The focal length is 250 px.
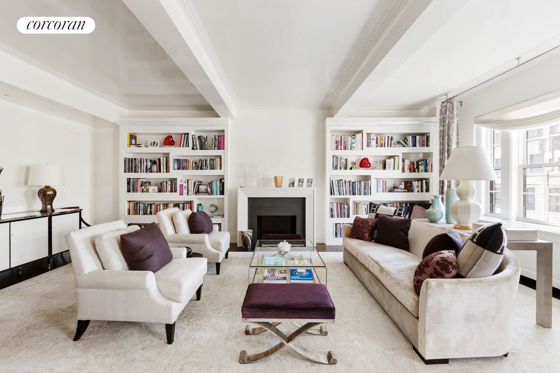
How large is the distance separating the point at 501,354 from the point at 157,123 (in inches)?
211

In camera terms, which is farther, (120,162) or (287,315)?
(120,162)

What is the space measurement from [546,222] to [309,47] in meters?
3.67

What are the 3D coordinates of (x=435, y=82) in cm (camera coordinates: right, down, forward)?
(233, -156, 370)

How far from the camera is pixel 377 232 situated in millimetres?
3168

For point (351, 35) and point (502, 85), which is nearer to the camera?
point (351, 35)

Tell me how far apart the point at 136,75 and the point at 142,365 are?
3423 mm

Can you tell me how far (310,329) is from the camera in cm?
199

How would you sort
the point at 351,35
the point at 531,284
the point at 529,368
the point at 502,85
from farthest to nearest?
1. the point at 502,85
2. the point at 531,284
3. the point at 351,35
4. the point at 529,368

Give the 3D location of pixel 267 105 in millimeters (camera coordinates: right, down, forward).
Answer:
(-232, -1550, 4730)

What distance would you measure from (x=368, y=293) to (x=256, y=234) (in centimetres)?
248

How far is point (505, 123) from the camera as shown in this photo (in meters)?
3.13

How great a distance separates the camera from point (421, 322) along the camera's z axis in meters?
1.63

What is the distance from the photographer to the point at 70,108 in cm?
375

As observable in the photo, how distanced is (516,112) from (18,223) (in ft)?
20.9

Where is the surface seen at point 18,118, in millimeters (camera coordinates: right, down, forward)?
(-3762, -976, 3570)

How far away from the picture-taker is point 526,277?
3.11 metres

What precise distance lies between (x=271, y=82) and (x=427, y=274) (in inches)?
123

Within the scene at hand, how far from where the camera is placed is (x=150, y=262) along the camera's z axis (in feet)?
6.69

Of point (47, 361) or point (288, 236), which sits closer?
point (47, 361)

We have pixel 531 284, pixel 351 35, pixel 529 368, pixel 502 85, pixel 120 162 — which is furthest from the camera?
pixel 120 162

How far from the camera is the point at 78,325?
1.86 metres

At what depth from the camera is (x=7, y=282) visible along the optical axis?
292 cm
